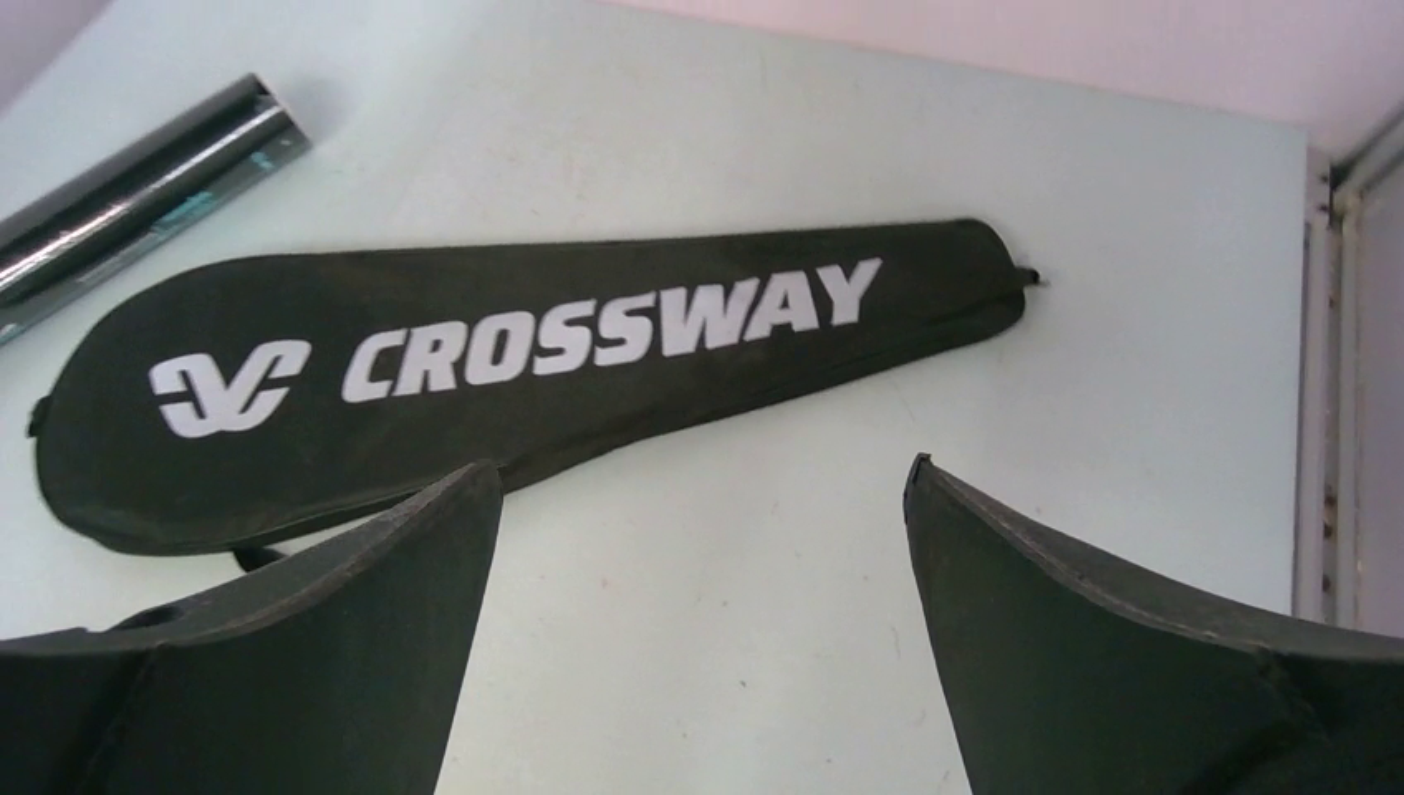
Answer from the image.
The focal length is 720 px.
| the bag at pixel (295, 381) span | 679 mm |
